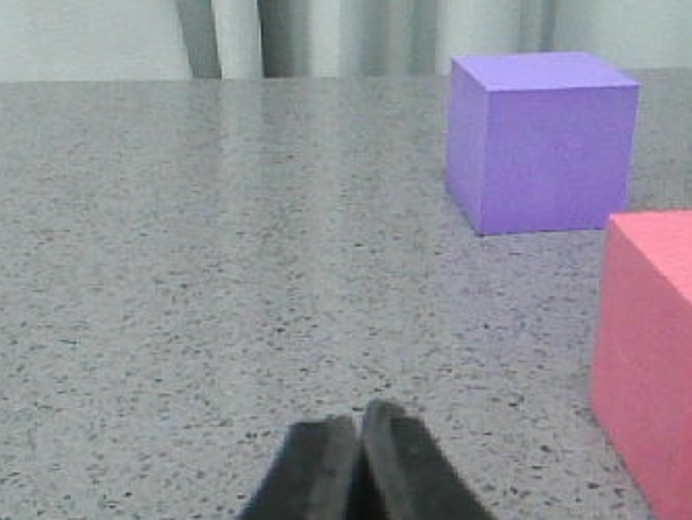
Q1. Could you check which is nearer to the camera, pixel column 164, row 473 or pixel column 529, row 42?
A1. pixel column 164, row 473

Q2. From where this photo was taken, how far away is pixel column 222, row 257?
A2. about 38.6 centimeters

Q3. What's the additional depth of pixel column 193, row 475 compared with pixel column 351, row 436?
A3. about 14.5 centimeters

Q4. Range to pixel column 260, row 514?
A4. about 9.4 centimeters

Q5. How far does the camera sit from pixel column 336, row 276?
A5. about 37.0 centimeters

